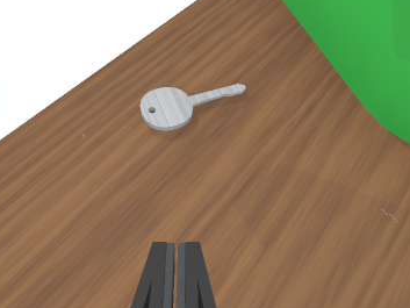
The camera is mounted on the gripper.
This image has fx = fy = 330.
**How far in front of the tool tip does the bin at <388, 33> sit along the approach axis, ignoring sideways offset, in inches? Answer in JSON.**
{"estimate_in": 3.7}

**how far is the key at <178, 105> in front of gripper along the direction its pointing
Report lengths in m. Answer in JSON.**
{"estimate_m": 0.090}

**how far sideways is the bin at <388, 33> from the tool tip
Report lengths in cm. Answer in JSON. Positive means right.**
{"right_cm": 9.9}

